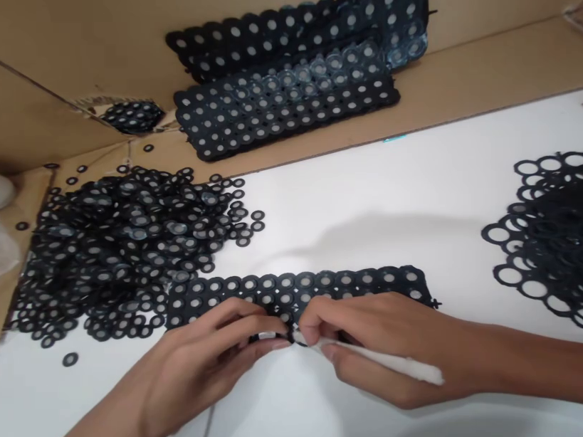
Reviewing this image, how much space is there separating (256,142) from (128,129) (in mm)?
258

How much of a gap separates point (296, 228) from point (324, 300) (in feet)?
0.448

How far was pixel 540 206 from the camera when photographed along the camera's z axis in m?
0.196

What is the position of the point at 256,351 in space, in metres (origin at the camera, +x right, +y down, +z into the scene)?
(-0.031, 0.163, 0.203)

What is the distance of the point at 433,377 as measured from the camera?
107mm

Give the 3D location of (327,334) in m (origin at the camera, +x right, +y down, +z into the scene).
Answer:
(0.032, 0.132, 0.181)

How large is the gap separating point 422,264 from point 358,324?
0.391ft

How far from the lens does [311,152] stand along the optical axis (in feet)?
1.075

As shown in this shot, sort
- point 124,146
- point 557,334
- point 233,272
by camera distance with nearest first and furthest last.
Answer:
point 557,334 < point 233,272 < point 124,146

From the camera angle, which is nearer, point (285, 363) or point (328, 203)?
point (285, 363)

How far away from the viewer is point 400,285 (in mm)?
211

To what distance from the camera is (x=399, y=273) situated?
8.52 inches

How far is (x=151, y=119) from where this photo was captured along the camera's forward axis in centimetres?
45.4

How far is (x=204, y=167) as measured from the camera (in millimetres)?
379

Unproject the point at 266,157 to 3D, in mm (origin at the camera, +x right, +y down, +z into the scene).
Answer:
(-32, -117, 350)

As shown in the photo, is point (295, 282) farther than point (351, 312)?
Yes

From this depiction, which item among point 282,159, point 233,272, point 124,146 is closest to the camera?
point 233,272

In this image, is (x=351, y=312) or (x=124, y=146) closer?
(x=351, y=312)

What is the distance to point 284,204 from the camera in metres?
0.305

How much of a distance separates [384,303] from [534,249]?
0.173 m

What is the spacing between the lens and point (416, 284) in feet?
0.676

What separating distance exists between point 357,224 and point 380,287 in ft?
0.316

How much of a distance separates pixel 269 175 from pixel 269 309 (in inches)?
9.13
